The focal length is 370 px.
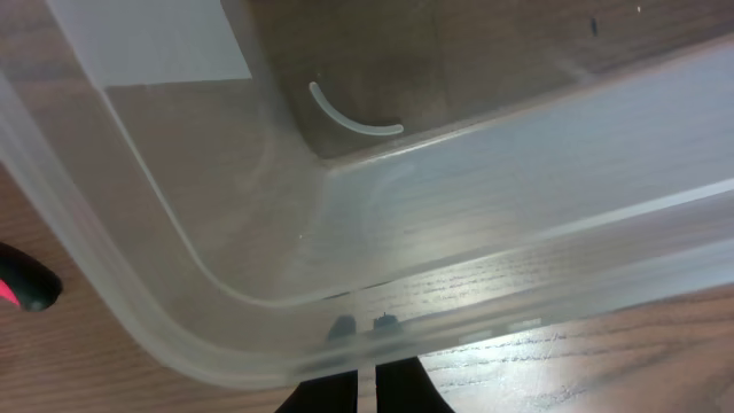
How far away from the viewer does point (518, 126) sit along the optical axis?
0.448 feet

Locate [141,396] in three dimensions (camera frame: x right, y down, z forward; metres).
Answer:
(-0.120, 0.100, 0.193)

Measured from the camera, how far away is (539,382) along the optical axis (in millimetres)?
179

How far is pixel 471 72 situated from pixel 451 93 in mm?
10

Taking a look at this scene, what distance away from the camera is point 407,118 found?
5.60 inches

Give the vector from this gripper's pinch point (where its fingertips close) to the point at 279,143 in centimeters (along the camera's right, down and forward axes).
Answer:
(-3.3, -5.7, 4.4)

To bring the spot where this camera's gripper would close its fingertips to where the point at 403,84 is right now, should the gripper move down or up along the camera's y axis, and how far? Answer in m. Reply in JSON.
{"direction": "up", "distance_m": 0.079}

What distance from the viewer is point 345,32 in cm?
13.3

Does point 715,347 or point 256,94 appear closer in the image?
point 256,94

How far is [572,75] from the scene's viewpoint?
13.5 cm

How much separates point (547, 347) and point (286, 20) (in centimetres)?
17.8

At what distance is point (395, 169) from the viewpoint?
0.468 ft

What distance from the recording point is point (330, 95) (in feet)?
0.46

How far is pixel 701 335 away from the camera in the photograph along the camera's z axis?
166 mm

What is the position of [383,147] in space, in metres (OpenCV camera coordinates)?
(0.005, -0.023, 0.145)

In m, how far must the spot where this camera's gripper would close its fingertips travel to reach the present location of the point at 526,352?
0.11

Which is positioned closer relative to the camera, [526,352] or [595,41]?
[595,41]

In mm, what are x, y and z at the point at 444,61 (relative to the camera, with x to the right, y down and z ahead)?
(27, -53, 135)

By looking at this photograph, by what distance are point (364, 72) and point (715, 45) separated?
0.12m

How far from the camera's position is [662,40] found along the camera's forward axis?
0.426 ft

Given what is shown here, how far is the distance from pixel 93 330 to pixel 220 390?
0.225 ft

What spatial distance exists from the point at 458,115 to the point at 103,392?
225 millimetres

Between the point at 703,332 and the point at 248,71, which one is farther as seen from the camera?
the point at 703,332

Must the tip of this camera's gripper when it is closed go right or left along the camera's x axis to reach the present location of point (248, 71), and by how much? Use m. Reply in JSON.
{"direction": "left", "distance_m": 0.042}

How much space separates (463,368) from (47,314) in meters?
0.20
